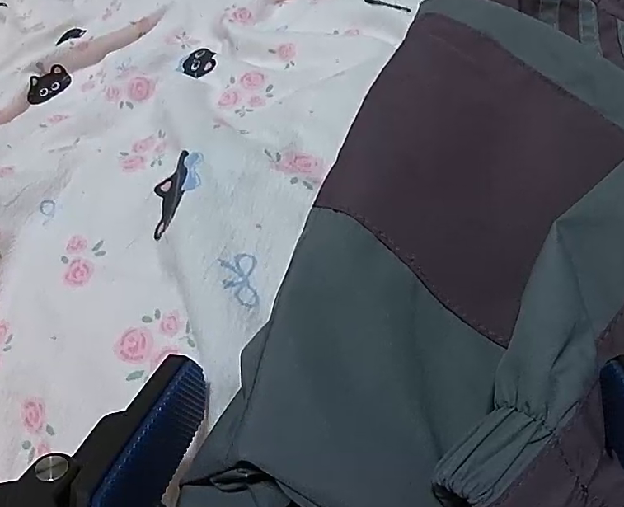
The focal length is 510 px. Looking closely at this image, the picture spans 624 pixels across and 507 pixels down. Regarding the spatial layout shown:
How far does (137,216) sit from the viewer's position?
18.1 centimetres

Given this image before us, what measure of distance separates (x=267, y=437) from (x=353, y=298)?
0.122 ft

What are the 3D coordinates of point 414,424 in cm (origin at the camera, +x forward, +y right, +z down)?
(9.8, 2.0, 3.5)

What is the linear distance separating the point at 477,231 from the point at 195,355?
3.30 inches

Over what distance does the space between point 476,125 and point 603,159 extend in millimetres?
42

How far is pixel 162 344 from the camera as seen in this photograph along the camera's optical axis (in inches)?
5.71

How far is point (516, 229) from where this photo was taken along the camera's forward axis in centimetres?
12.4

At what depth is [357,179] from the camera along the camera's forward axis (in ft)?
0.45

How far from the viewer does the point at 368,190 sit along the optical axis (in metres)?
0.13

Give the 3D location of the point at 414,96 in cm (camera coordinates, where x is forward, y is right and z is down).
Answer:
(15.6, 3.2, -5.1)

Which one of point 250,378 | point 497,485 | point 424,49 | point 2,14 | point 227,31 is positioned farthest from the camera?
point 2,14

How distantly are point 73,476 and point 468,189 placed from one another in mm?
117

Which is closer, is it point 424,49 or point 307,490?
point 307,490

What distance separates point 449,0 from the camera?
0.617 ft

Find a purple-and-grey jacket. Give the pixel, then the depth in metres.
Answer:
(598,192), 0.124 metres

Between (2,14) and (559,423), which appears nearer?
(559,423)

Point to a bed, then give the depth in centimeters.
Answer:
(21, 175), 21.2 centimeters

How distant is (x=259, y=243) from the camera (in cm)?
15.3

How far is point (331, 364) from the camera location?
10.4 centimetres
